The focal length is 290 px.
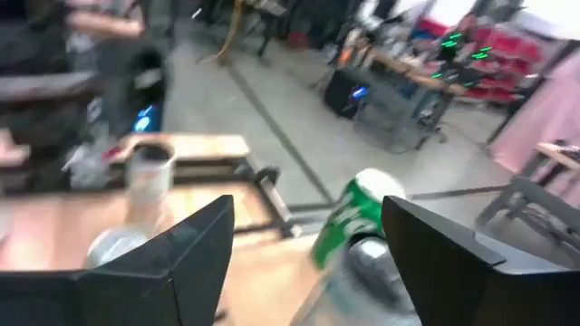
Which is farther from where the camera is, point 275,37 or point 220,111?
point 275,37

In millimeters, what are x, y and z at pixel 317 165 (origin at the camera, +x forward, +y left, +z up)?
(2469, -245, -46)

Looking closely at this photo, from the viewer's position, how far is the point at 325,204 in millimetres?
2068

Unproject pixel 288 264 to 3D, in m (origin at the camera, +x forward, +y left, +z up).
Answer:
(0.334, 0.000, -0.120)

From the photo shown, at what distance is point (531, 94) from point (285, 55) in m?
3.569

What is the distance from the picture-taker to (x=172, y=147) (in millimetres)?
685

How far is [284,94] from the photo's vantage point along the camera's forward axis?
360.4cm

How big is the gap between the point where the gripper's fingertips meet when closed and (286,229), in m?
0.470

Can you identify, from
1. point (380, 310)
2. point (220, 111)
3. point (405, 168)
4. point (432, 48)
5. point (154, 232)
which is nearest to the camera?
point (380, 310)

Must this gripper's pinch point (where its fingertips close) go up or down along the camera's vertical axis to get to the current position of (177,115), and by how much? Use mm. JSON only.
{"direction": "up", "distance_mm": 384}

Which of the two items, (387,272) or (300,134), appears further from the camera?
(300,134)

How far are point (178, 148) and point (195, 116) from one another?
1.925 metres

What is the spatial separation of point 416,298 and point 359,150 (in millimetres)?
2950

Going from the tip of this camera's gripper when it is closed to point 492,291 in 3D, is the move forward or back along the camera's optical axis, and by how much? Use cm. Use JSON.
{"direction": "back", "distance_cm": 5.1}

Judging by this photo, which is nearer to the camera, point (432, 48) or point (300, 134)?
point (300, 134)

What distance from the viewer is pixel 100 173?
0.516 metres

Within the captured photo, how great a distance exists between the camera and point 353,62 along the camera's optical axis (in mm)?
3697

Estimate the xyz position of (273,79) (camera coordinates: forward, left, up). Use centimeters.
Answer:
(392.1, 20.0, 107.3)

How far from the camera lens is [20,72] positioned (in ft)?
0.615

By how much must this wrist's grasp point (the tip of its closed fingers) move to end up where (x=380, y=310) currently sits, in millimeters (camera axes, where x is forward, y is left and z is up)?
(41, -37, -59)

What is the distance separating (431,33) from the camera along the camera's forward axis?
11.249ft

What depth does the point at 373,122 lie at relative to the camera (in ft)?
11.909

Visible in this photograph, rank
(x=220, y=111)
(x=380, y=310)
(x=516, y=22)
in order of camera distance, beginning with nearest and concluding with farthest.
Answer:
(x=380, y=310) < (x=220, y=111) < (x=516, y=22)

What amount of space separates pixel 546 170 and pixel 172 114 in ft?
10.388

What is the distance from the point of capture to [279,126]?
2.839m

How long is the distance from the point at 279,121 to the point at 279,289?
8.789ft

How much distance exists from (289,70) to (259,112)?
183.9 cm
